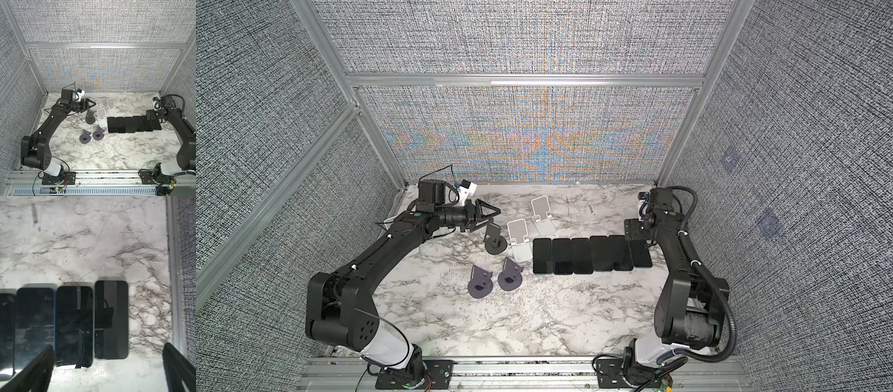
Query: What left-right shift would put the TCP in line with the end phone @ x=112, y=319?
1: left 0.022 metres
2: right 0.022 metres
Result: 2
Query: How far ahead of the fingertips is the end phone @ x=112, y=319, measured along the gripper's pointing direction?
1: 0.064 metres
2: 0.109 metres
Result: 2
